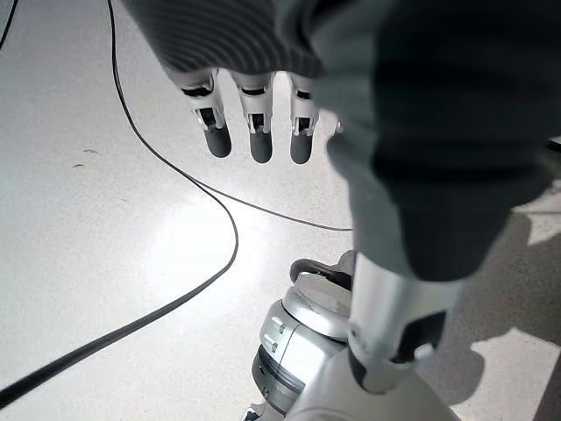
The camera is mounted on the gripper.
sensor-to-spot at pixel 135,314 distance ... 64 cm
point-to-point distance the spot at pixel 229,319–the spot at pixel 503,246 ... 57 cm
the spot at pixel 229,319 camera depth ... 60 cm
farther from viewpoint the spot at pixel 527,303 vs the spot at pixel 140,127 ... The spot at pixel 140,127
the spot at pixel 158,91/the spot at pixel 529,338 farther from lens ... The spot at pixel 158,91
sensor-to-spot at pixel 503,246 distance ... 52 cm
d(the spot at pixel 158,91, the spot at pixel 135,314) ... 52 cm
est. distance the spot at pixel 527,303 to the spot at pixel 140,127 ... 88 cm
